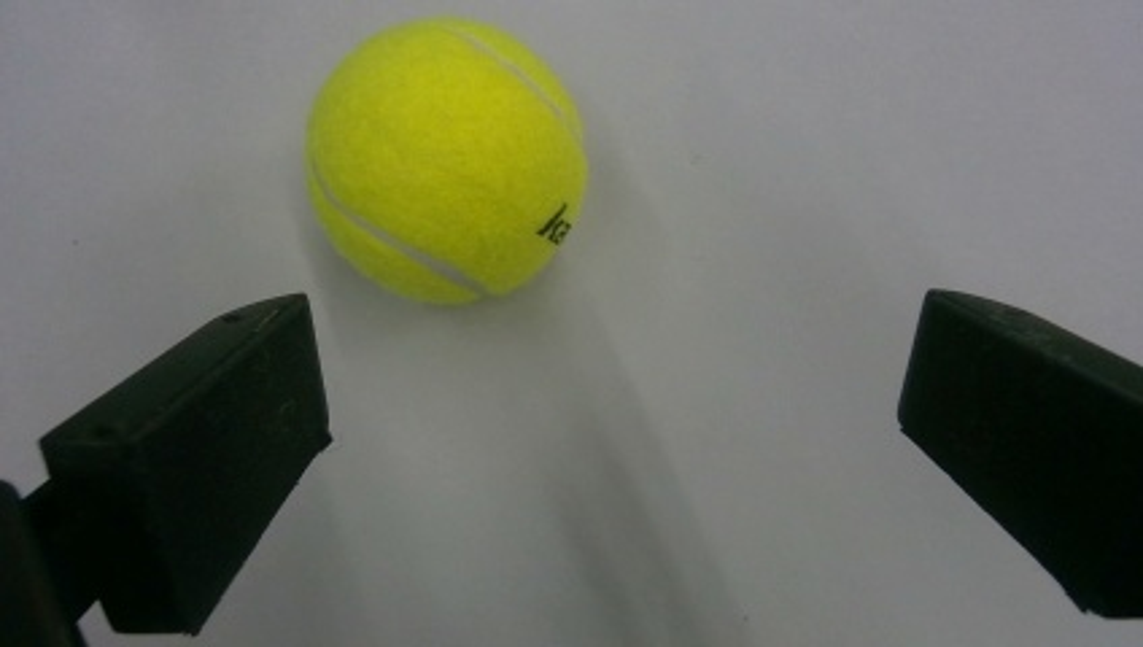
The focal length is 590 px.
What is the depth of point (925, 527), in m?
0.167
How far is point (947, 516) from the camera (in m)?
0.169
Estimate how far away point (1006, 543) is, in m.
0.169
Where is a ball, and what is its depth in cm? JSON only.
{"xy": [446, 160], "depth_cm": 11.4}
